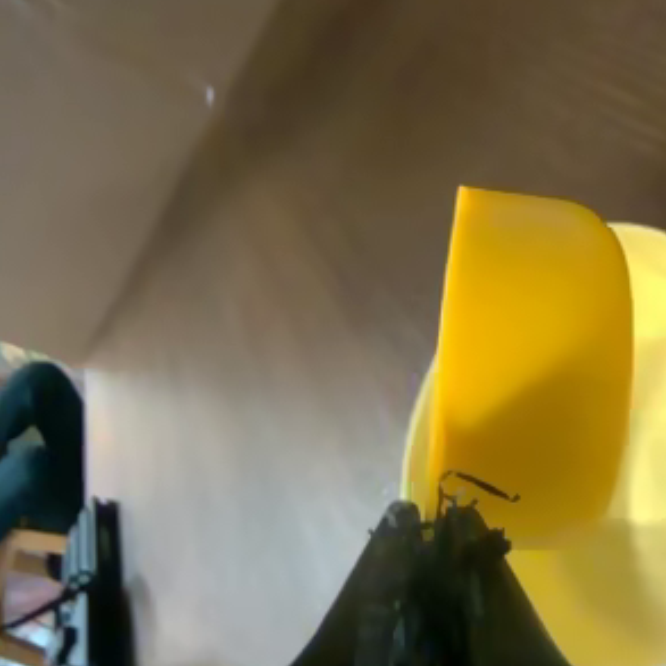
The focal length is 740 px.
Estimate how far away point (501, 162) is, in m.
0.40
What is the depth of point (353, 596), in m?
0.07
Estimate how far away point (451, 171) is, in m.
0.44
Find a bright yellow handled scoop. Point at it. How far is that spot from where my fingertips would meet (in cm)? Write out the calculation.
Where the fingertips would meet: at (439, 542), depth ≈ 9.5 cm
Bright yellow handled scoop: at (535, 342), depth ≈ 12.2 cm
Ahead = object depth − fingertip depth = 12.2 − 9.5 = 2.7 cm
Right of the fingertips ≈ 1.6 cm
Down from the fingertips ≈ -2.3 cm
Total distance = √(ahead² + right² + down²) = √(2.7² + 1.6² + (-2.3)²) = 3.9 cm
